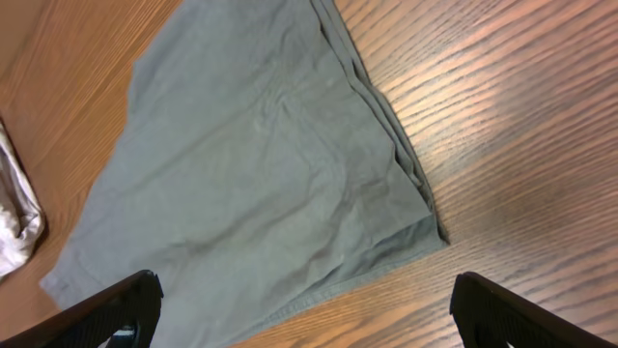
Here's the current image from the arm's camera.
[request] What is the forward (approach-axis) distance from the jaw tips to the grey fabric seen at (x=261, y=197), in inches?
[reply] 7.8 in in the pointing direction.
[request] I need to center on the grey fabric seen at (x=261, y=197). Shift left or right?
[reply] Left for the grey fabric seen at (x=261, y=197).
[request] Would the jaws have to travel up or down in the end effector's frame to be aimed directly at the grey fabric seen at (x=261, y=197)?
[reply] Move the gripper down.
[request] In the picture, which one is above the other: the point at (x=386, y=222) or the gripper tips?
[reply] In the picture, the point at (x=386, y=222) is above the gripper tips.
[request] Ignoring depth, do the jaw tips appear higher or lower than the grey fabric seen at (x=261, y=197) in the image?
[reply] The jaw tips are lower in the image.
